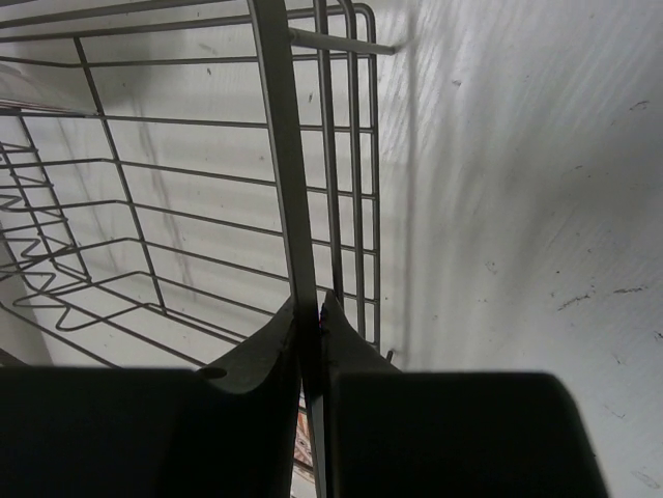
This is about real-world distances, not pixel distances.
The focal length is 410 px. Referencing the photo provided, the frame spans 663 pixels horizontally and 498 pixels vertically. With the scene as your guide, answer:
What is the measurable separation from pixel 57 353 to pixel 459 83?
29.22 inches

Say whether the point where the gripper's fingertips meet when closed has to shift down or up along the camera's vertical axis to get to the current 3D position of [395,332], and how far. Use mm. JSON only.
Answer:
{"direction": "down", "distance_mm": 31}

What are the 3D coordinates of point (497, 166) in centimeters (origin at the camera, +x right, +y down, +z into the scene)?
(7.2, -3.9, 17.6)

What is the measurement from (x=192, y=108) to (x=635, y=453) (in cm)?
31.3

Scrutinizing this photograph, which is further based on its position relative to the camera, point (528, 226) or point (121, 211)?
point (121, 211)

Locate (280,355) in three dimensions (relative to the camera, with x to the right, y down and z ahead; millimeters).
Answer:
(-11, 22, 88)

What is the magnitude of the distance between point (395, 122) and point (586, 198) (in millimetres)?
88

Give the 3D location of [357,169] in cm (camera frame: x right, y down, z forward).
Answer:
(1.3, -4.2, 20.2)

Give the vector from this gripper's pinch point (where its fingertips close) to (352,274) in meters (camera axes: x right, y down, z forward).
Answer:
(0.019, -0.005, 0.104)

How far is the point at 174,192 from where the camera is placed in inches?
11.59

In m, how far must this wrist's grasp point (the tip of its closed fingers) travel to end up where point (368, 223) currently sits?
0.09

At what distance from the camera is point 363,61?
0.602 ft

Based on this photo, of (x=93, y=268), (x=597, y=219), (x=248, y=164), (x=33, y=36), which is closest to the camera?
(x=597, y=219)

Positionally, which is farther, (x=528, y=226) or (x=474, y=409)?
(x=528, y=226)

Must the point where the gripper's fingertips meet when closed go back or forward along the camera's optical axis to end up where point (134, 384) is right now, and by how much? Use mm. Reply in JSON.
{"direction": "back", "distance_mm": 116}

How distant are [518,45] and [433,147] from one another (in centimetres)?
5.2

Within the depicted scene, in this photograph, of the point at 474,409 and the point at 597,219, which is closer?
the point at 474,409

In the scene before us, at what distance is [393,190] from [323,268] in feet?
0.25

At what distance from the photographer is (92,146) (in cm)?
31.8

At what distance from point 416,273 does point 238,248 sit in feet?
0.43

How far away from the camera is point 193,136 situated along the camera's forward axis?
0.849 feet

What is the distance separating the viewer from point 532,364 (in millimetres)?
214

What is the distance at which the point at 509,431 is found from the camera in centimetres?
3.1

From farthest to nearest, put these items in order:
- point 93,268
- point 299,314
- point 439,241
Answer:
point 93,268 → point 439,241 → point 299,314

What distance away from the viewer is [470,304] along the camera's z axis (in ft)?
0.71

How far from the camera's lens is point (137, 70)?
0.836ft

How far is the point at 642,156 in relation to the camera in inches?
5.87
